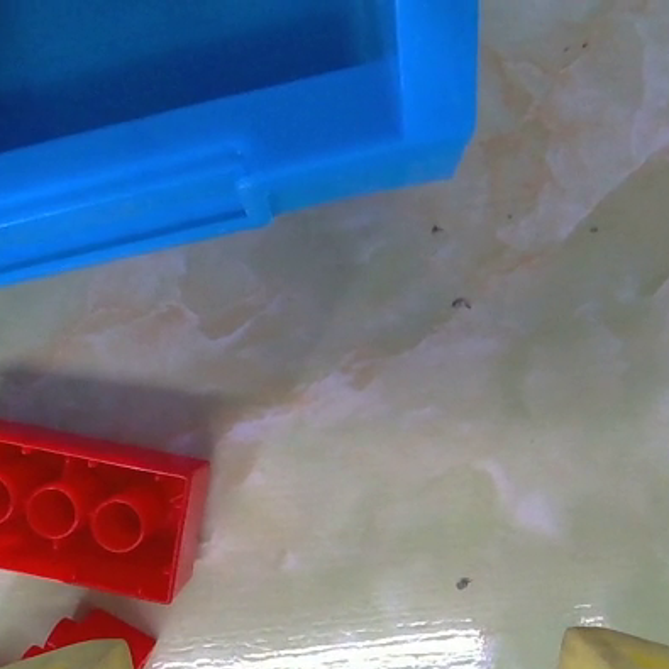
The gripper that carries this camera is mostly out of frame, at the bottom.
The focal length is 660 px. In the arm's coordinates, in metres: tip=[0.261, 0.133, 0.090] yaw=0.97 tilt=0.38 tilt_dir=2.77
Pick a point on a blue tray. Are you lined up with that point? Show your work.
Blue tray: pixel (143, 126)
Where the gripper would land: (371, 528)
Gap right in the picture ≈ -0.035 m
Gap up in the picture ≈ 0.084 m
Picture right, in the arm's axes = (cos(yaw), sin(yaw)) = (cos(0.97), sin(0.97)) = (0.565, 0.825)
Picture up, in the arm's axes = (-sin(yaw), cos(yaw)) = (-0.825, 0.565)
Move = gap right · picture right + gap up · picture up = -0.035 · (0.565, 0.825) + 0.084 · (-0.825, 0.565) = (-0.089, 0.019) m
Target = tip + move = (0.261, 0.133) + (-0.089, 0.019) = (0.172, 0.152) m
Length of the move = √((-0.089)² + 0.019²) = 0.091 m
Lined up (within 0.02 m)? 0.091 ≥ 0.02, so no
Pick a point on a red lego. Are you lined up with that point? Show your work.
Red lego: pixel (33, 500)
Where the gripper would land: (371, 528)
Gap right in the picture ≈ -0.079 m
Gap up in the picture ≈ 0.013 m
Picture right, in the arm's axes = (cos(yaw), sin(yaw)) = (cos(0.97), sin(0.97)) = (0.565, 0.825)
Picture up, in the arm's axes = (-sin(yaw), cos(yaw)) = (-0.825, 0.565)
Move = gap right · picture right + gap up · picture up = -0.079 · (0.565, 0.825) + 0.013 · (-0.825, 0.565) = (-0.055, -0.058) m
Target = tip + move = (0.261, 0.133) + (-0.055, -0.058) = (0.206, 0.075) m
Length of the move = √((-0.055)² + (-0.058)²) = 0.080 m
Lined up (within 0.02 m)? 0.080 ≥ 0.02, so no
